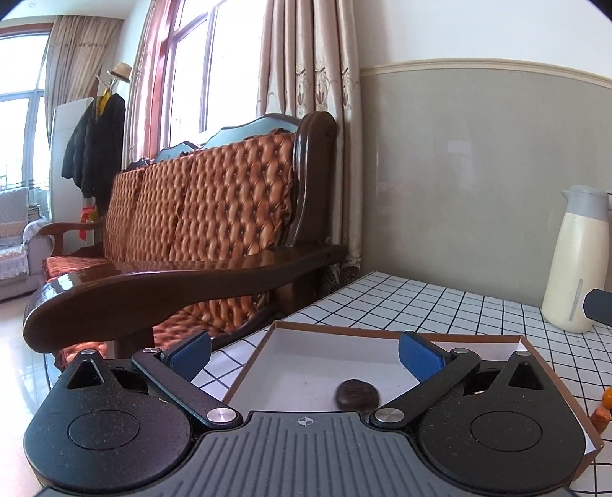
Input: Can you tell how far the point at (x=280, y=358) is from the camera?
(1) 123.2cm (2) 63.1cm (3) 32.3cm
Output: 3
Input: camera to the point at (x=419, y=344) distance pls
(1) 11.3cm (2) 16.0cm (3) 8.0cm
Output: 1
Input: Distance, the point at (x=487, y=86) to the point at (x=285, y=416)?
(1) 38.3cm (2) 74.3cm
Output: 2
Input: Which has the larger distance to the camera, the point at (x=523, y=122) or the point at (x=285, y=416)?
(1) the point at (x=523, y=122) (2) the point at (x=285, y=416)
Output: 1
